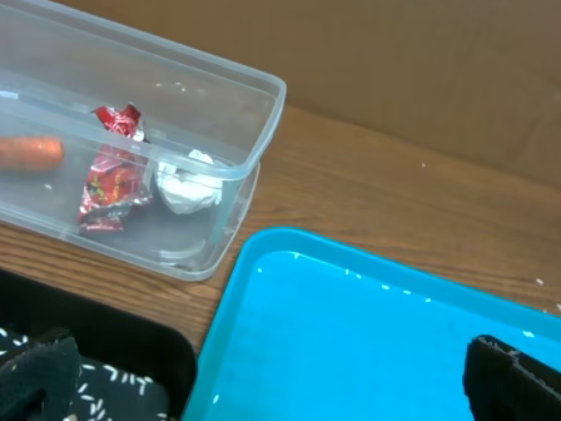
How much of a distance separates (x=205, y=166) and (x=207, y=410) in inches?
5.54

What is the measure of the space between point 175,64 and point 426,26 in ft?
1.113

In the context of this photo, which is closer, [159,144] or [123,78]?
[123,78]

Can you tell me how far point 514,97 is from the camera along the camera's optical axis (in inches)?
22.40

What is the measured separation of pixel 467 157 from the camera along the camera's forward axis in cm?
62.9

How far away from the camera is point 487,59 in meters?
0.543

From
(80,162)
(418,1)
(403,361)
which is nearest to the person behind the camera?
(80,162)

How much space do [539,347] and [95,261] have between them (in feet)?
1.212

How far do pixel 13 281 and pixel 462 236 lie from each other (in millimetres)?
426

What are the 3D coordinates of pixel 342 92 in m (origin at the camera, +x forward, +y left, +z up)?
(0.589, -0.089, 0.171)

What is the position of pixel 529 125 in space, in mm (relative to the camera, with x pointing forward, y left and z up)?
(591, -360, 122)

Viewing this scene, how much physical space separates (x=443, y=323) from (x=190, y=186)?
0.239 m

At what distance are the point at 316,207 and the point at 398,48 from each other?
0.276 metres

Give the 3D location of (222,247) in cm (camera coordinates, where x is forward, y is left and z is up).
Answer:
(33.0, 4.8, -3.0)

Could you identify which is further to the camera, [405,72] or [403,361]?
[405,72]

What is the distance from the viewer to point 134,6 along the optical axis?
551 mm

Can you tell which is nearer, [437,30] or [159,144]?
[159,144]

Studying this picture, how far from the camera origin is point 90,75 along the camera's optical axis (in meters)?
0.396

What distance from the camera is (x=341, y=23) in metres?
0.535

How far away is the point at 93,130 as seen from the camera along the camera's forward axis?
0.753 ft

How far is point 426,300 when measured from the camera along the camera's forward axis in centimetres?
35.7

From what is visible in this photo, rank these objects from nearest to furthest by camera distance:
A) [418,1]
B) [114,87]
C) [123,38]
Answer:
1. [123,38]
2. [114,87]
3. [418,1]

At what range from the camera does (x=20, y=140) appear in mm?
251
